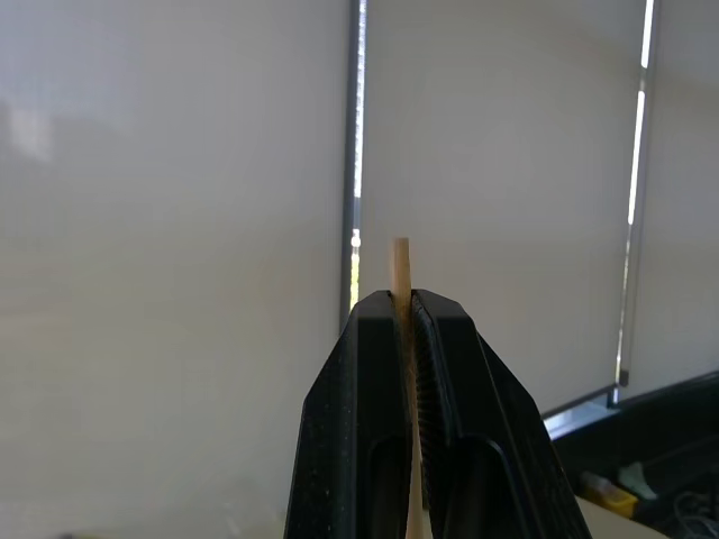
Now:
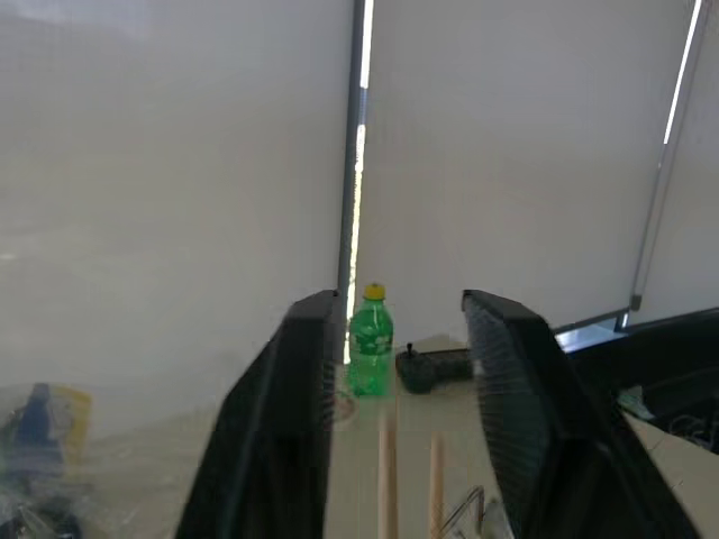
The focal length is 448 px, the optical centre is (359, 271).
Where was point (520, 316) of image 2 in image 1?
on the gripper
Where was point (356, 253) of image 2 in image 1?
hidden
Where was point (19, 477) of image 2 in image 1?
out of view
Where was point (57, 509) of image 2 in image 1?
out of view
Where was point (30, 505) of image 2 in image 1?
out of view
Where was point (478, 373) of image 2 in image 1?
on the gripper
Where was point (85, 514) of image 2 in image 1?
out of view
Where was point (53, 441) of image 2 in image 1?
out of view
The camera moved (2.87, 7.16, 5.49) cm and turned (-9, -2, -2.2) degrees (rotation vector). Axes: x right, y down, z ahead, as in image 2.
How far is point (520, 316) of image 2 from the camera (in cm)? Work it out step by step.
Match in image 1: it moves with the camera, so can't triangulate
Estimated depth: about 8.0 cm
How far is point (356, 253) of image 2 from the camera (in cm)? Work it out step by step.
Match in image 1: hidden, so can't triangulate
Estimated depth: about 100.6 cm
